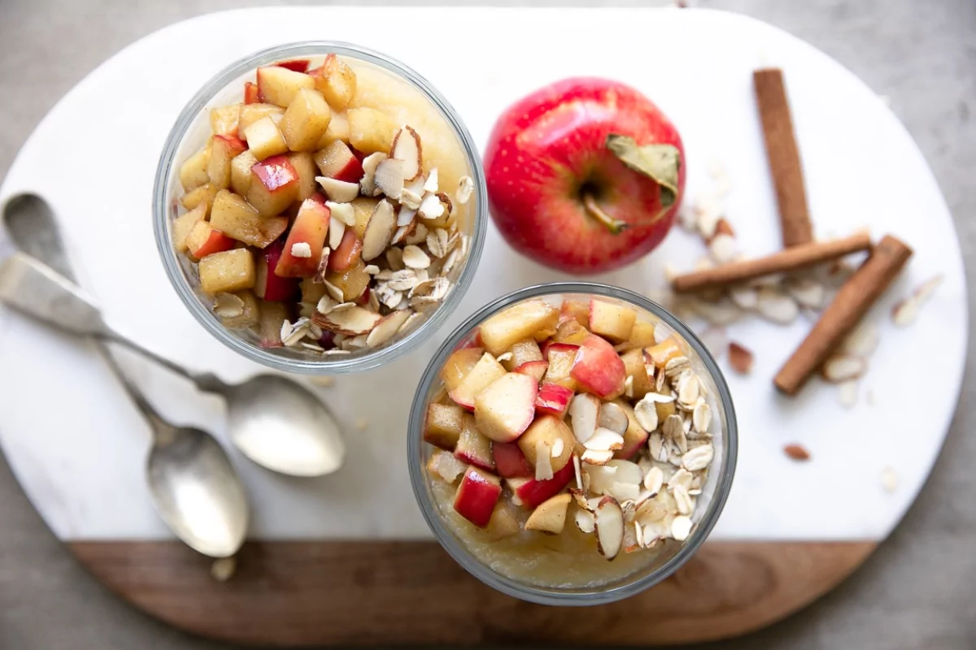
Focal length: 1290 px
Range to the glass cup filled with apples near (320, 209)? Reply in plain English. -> Around 39.2 centimeters.
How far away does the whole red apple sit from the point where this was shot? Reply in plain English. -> Roughly 43.5 centimeters.
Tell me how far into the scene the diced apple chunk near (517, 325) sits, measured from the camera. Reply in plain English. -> 40.6 centimeters.
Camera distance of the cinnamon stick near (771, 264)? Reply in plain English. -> It's about 47.2 centimeters away.
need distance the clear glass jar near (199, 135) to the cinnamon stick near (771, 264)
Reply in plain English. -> About 20.8 centimeters apart.
